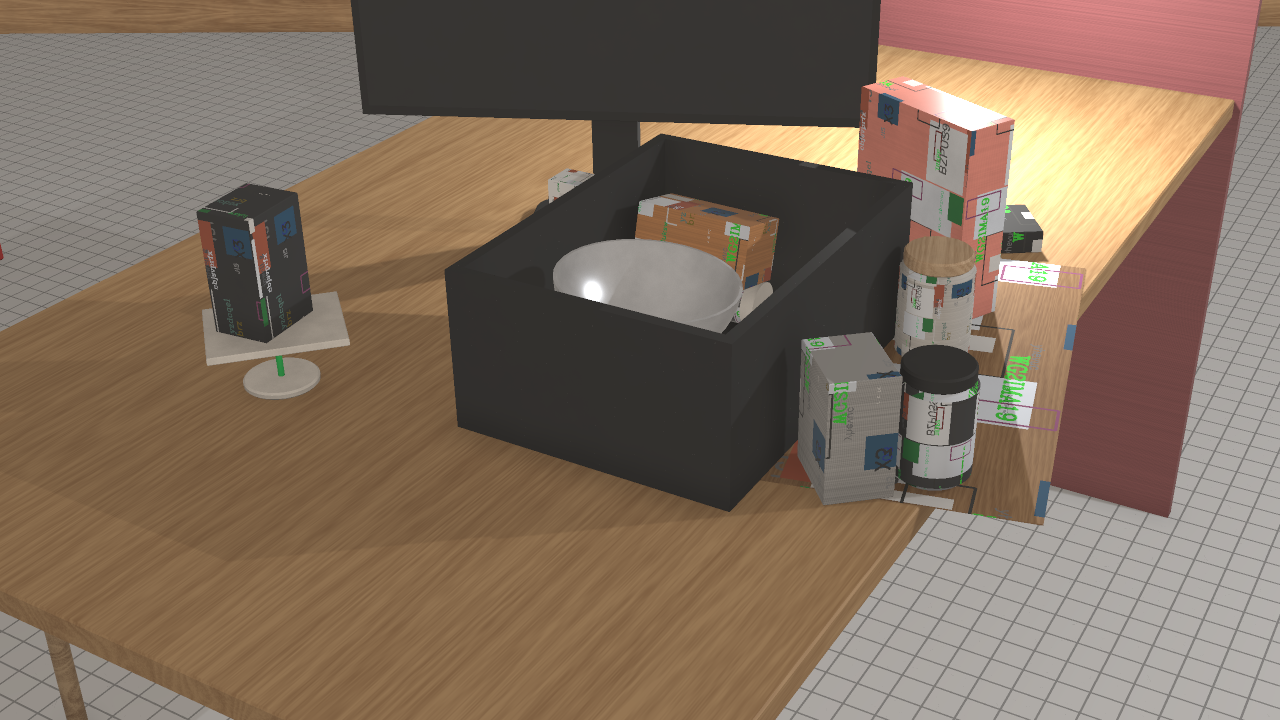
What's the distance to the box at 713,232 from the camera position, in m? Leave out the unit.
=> 1.63
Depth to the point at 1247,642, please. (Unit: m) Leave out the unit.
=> 2.37
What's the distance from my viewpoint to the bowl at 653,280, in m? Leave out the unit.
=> 1.56
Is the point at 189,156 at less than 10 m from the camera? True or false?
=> True
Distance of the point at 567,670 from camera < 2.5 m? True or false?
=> True
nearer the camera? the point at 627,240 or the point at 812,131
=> point at 627,240
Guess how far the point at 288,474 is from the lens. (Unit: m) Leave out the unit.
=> 1.46
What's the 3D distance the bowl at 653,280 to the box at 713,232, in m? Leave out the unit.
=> 0.11
